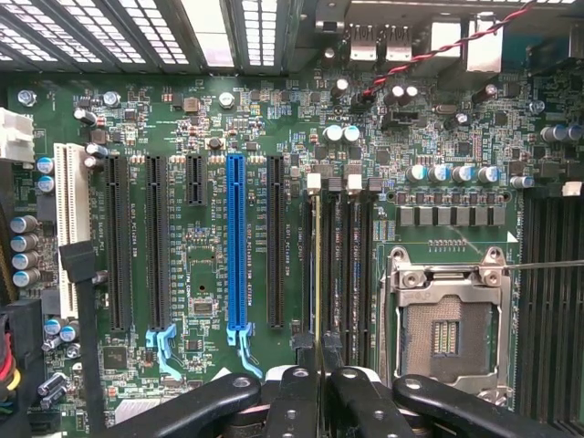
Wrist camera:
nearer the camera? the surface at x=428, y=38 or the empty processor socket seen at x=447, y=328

Closer: the surface at x=428, y=38

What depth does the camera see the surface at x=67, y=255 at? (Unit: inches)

I'd say 6.5 inches.

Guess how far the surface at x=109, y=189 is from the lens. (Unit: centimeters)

17.8 centimeters or so.

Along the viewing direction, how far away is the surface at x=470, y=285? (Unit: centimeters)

19.6 centimeters, roughly.

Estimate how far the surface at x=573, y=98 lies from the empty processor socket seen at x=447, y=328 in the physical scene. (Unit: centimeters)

About 14.8 centimeters apart.

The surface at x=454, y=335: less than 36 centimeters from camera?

yes

